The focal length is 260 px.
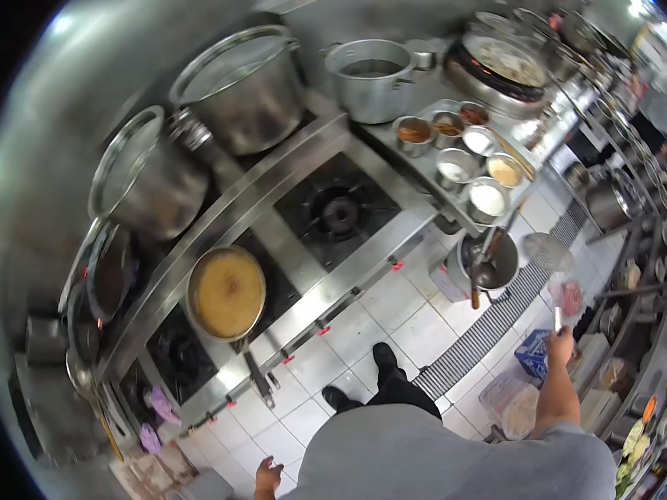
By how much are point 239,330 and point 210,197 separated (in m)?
0.431

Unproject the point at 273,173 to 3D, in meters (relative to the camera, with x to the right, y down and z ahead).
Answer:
(-0.218, -0.275, 0.879)

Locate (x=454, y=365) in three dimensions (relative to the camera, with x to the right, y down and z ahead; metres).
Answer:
(0.728, 0.708, 1.320)

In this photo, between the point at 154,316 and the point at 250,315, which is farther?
the point at 154,316

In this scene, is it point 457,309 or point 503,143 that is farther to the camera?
point 457,309

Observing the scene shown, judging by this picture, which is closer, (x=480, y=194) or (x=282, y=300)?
(x=480, y=194)

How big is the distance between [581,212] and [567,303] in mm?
835

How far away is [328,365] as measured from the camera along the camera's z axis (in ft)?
4.756

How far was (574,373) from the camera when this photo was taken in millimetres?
822

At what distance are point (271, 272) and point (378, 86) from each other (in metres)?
0.672

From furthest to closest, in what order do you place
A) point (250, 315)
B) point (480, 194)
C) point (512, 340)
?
point (512, 340), point (250, 315), point (480, 194)

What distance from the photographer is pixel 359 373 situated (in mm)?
1373

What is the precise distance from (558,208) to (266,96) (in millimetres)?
2157

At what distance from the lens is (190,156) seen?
29.22 inches

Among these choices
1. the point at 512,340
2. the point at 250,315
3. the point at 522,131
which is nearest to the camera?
the point at 250,315

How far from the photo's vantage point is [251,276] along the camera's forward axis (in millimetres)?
707

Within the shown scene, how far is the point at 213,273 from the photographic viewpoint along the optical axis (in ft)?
2.422

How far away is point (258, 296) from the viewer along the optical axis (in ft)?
2.270

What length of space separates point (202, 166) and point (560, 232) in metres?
2.225

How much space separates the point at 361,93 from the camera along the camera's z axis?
714 mm

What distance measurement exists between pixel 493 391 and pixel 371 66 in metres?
1.687

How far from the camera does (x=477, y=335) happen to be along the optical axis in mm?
1335

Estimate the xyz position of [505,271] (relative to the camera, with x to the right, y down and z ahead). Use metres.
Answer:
(0.696, 0.079, 0.867)
